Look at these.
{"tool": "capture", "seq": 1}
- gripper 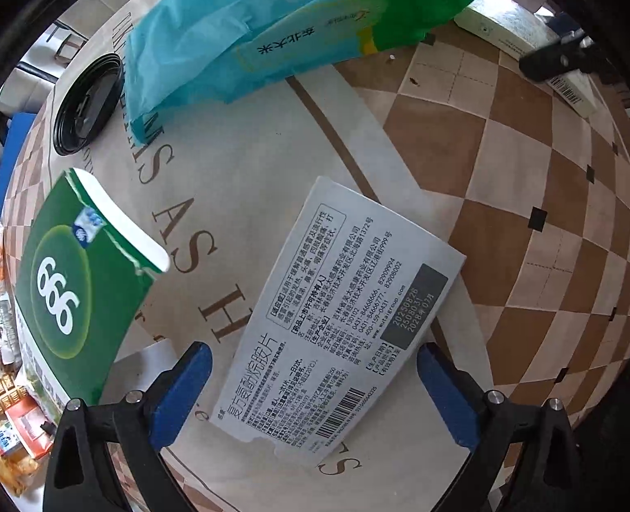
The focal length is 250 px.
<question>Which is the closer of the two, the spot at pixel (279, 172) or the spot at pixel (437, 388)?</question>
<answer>The spot at pixel (437, 388) is the nearer one.</answer>
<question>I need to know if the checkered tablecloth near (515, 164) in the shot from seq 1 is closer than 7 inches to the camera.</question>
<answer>yes</answer>
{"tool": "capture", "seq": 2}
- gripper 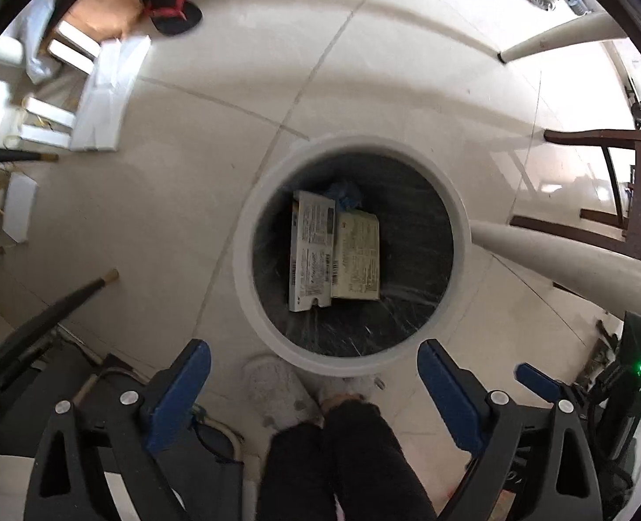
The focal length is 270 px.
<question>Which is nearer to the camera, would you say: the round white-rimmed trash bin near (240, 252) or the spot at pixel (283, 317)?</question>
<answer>The round white-rimmed trash bin near (240, 252), by the look of it.</answer>
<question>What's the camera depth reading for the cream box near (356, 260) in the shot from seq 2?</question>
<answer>15.3 inches from the camera.</answer>
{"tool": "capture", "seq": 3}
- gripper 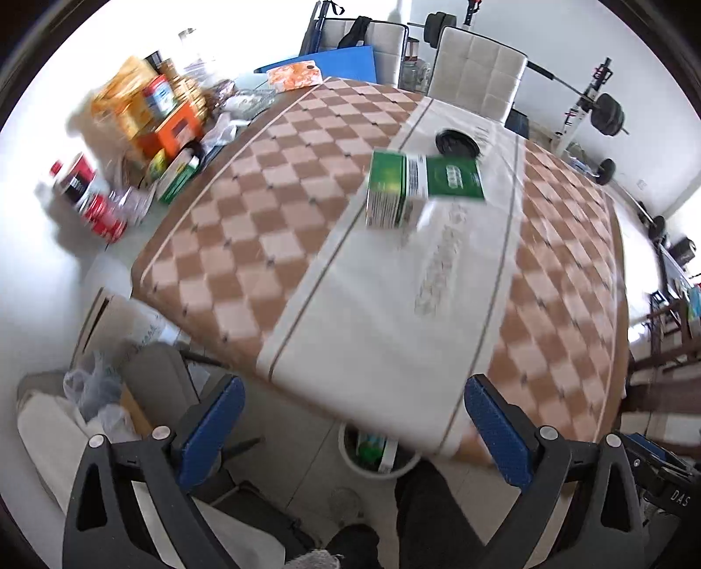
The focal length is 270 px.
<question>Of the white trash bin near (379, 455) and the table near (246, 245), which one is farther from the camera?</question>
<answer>The white trash bin is the farther one.</answer>
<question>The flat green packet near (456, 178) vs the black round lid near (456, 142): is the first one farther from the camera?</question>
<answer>no</answer>
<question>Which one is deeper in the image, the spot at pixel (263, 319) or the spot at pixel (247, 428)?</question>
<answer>It would be the spot at pixel (247, 428).</answer>
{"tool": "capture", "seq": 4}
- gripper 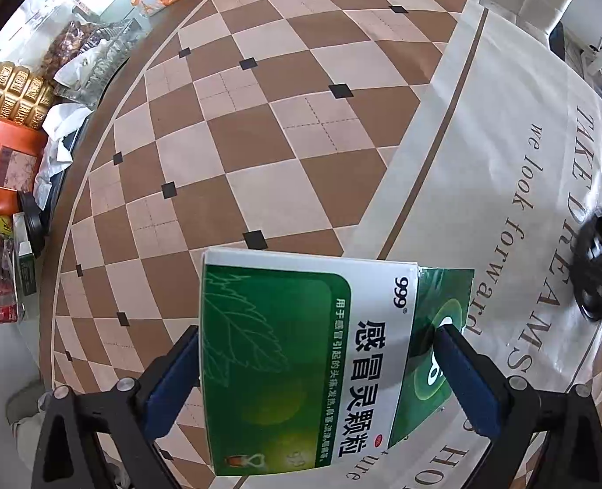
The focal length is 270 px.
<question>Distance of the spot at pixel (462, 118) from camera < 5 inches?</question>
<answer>no</answer>
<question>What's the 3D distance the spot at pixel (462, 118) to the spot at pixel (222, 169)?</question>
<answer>Somewhere around 7.3 inches.</answer>
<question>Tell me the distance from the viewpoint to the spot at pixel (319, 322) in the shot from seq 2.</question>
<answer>13.8 inches.</answer>
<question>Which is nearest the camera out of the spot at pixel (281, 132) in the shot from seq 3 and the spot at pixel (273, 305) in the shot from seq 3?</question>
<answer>Going with the spot at pixel (273, 305) in the shot from seq 3.</answer>
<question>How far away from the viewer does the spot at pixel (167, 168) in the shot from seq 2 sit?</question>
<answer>About 16.9 inches.</answer>
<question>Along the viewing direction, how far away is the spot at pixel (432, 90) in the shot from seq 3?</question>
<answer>The depth is 39.4 inches.</answer>
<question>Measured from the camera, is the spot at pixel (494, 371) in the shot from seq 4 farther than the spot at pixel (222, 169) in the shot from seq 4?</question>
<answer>no</answer>
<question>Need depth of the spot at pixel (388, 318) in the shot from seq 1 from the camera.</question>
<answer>Around 3.8 inches.</answer>
